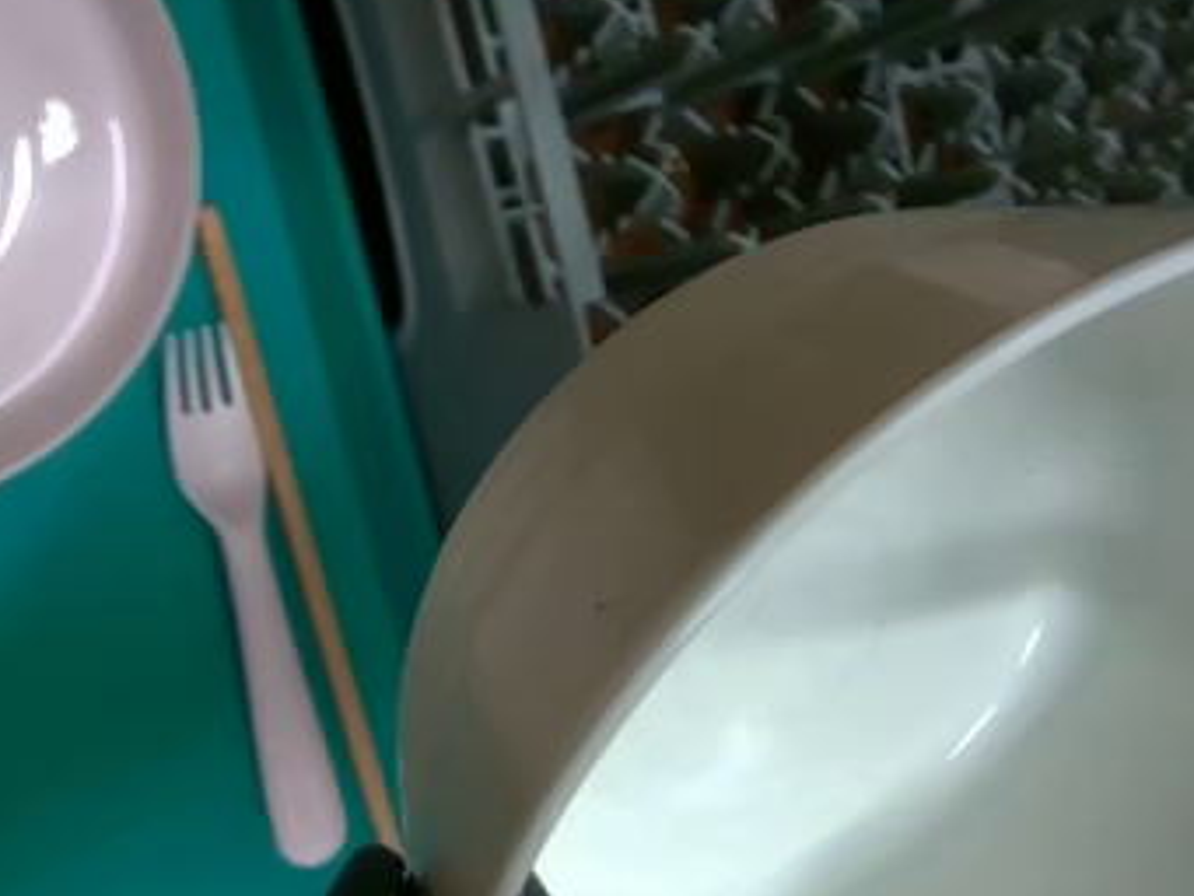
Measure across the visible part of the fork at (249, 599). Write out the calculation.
True size ≈ 15.8 cm
Edges: (189, 333), (310, 865)
Size in the image = sqrt((310 - 189)^2 + (865 - 333)^2) = 546 px
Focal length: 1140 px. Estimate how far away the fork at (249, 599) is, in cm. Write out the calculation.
Distance from the camera = focal length * true size / size in the image = 1140 * 15.8 / 546 = 33.0 cm
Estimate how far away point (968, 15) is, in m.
0.425
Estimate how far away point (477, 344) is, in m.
0.300
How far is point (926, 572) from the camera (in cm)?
13.6
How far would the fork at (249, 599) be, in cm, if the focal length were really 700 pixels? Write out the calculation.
Distance from the camera = focal length * true size / size in the image = 700 * 15.8 / 546 = 20.3 cm
